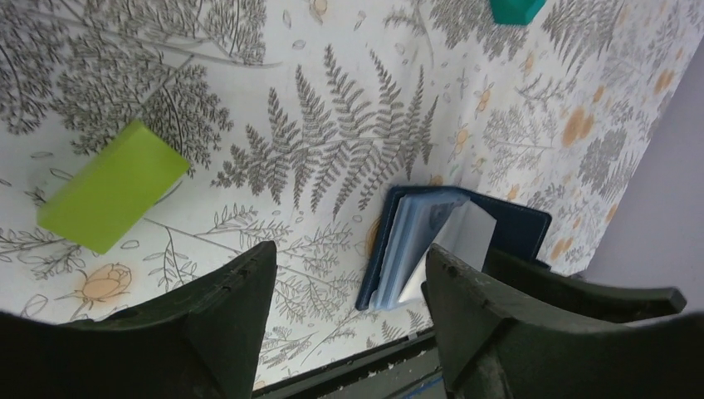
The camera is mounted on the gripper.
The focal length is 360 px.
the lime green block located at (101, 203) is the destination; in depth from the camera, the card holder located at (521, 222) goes closer
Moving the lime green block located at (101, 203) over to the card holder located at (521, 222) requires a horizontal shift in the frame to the right.
